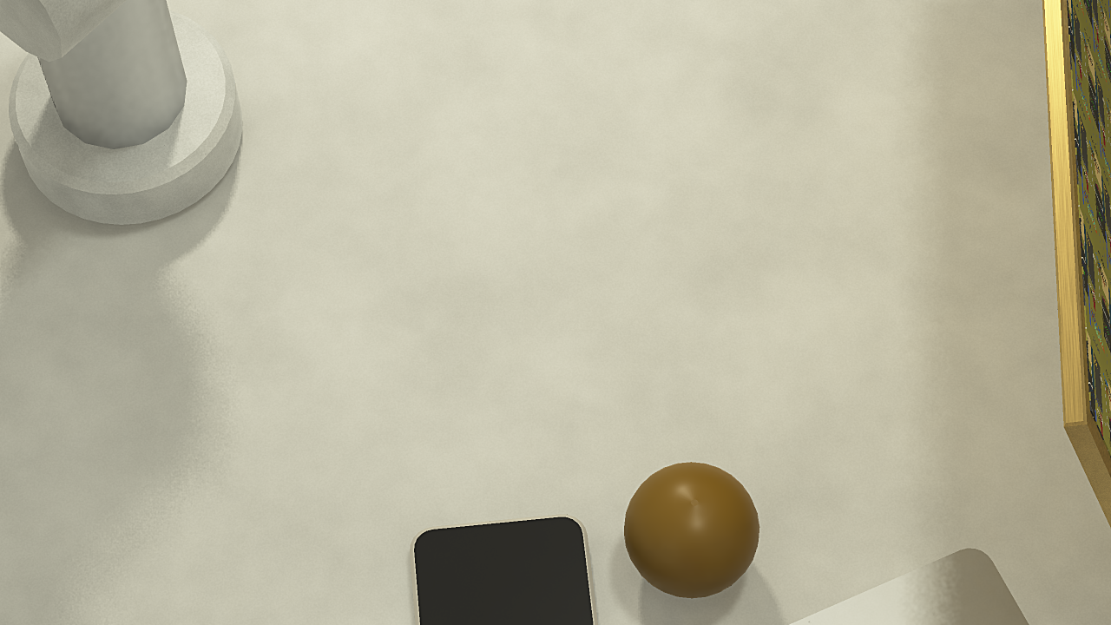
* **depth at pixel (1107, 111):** 0.983 m.
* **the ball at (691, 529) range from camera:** 0.971 m.
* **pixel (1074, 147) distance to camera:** 0.881 m.
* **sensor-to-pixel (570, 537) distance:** 1.019 m.
